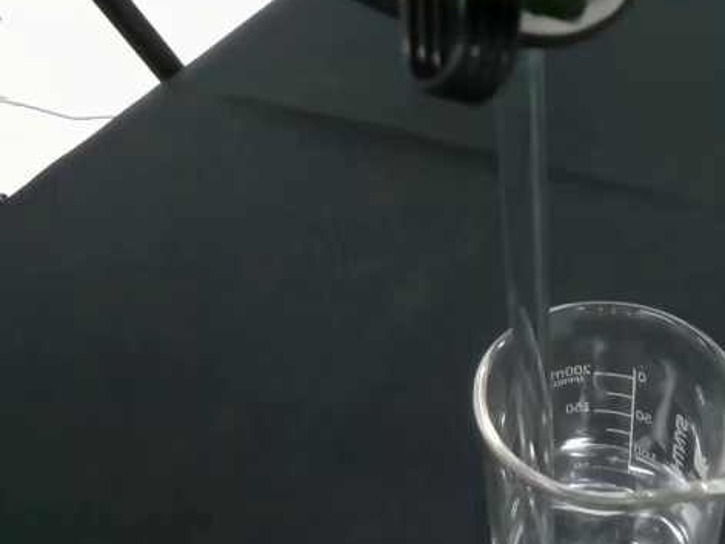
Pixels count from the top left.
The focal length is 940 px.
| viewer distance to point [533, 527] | 24 centimeters |
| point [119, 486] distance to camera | 36 centimeters |
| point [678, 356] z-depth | 26 centimeters |
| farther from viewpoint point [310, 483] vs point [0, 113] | point [0, 113] |
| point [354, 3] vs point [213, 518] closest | point [213, 518] |
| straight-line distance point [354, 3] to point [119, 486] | 39 centimeters |
